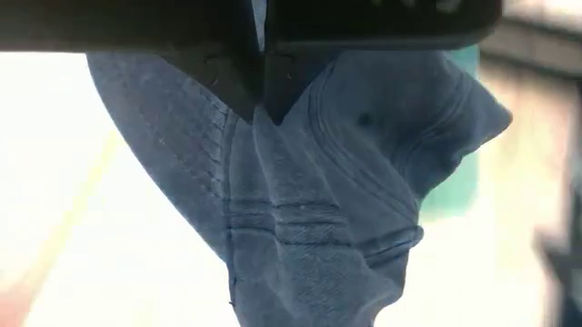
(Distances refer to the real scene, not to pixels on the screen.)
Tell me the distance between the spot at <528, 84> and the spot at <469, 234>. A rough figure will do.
7 inches
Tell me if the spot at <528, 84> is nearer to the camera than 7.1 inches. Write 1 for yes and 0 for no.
0
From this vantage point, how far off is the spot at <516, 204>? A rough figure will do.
11 inches
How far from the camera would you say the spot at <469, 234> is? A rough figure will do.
11 inches
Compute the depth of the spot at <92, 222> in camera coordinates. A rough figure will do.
12 inches
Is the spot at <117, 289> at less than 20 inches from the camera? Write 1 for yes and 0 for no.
1
